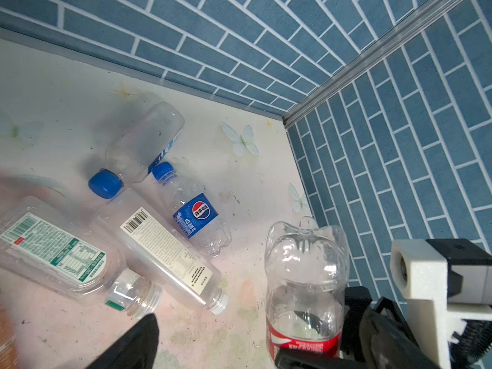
**From the camera's view, which side of the red label at column 277, row 341 should I push, right or left, to slide it toward the blue label at column 197, row 213?**
Right.

**Which direction, right or left, is a sideways-moving arm going if it passes over the red label at column 277, row 341 before the blue label at column 197, row 213?**
Left.

